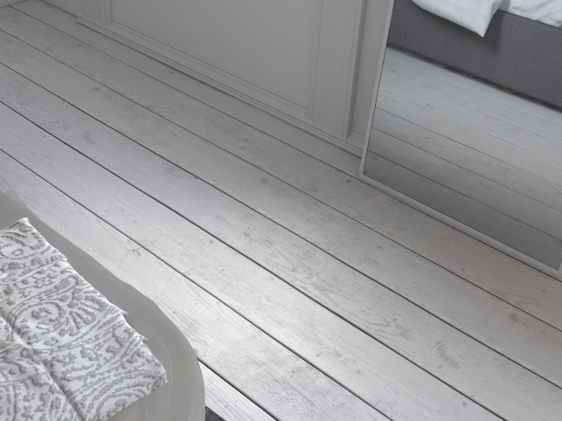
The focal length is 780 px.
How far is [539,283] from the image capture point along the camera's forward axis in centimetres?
207

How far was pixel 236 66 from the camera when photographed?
2.81m

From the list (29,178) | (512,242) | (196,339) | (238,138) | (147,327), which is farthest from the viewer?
(238,138)

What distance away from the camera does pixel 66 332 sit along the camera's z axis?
1031mm

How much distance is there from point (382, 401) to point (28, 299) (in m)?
0.92

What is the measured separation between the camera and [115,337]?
3.42 ft

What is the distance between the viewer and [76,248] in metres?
1.29

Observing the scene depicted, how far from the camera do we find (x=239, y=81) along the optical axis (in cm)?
282

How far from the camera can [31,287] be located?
3.55 ft

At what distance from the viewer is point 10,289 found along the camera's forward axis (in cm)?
108

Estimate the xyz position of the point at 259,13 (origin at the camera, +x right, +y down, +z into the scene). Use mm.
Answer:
(-75, -659, 2620)

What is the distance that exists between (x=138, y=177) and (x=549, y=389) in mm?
1307

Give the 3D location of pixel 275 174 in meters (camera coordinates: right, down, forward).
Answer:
(-0.02, -0.11, 2.43)

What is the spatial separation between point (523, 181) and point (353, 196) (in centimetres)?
50

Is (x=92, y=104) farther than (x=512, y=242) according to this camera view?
Yes

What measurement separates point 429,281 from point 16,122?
1494 mm

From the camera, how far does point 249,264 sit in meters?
2.07

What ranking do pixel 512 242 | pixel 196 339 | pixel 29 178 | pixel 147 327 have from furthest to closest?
pixel 29 178, pixel 512 242, pixel 196 339, pixel 147 327

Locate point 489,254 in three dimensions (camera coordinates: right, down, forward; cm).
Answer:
(57, 12, 216)

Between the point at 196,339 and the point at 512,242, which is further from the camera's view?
the point at 512,242

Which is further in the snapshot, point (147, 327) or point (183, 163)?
point (183, 163)

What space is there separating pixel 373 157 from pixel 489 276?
1.69 ft

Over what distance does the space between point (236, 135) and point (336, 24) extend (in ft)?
1.62
